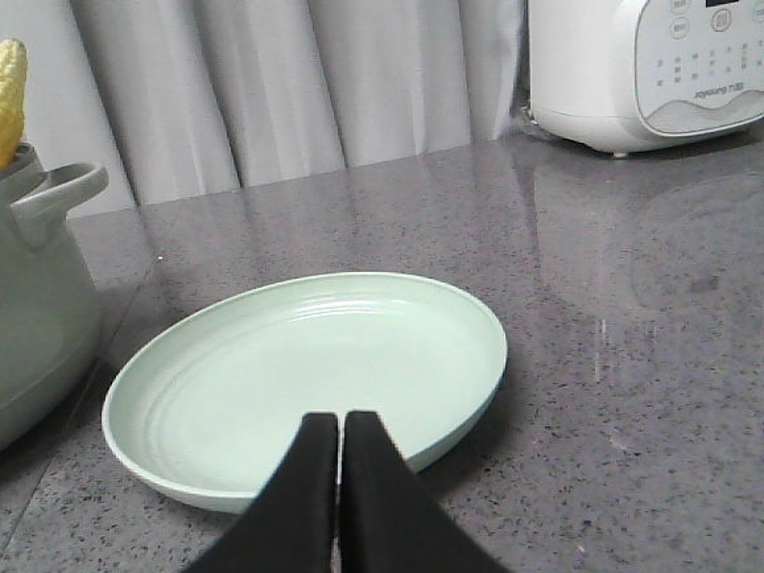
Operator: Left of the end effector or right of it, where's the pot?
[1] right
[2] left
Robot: [2]
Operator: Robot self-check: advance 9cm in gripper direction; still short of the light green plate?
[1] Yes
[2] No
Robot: [1]
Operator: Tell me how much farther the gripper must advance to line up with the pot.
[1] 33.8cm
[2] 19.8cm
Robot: [2]
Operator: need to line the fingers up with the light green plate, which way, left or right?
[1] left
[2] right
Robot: [1]
